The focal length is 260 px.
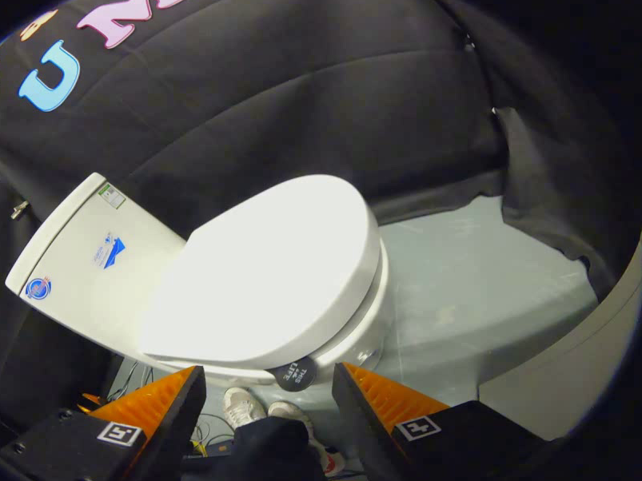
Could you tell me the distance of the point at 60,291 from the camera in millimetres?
278

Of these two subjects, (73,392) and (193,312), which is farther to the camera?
(73,392)

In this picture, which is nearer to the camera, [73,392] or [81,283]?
[81,283]

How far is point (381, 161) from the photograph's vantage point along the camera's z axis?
2.307ft

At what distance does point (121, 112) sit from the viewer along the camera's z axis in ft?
1.711

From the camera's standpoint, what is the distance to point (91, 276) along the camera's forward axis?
346 mm

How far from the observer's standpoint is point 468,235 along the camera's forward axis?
662 millimetres

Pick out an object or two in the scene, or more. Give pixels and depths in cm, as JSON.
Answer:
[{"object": "small dark round tag", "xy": [296, 375], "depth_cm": 22.5}, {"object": "white tank", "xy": [90, 265], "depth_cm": 35.2}]

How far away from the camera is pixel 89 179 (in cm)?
39.2

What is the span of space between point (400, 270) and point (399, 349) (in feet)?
0.807

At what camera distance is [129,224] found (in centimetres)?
46.4

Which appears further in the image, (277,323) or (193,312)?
(193,312)

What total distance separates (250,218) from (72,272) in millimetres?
359

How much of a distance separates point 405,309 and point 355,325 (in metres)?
0.400

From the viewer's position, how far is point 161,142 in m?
0.624

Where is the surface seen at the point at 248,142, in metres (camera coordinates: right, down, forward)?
(-0.186, -0.313, 0.654)

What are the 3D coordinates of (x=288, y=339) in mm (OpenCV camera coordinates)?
(-27, 101, 215)

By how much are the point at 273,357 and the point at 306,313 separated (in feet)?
0.199
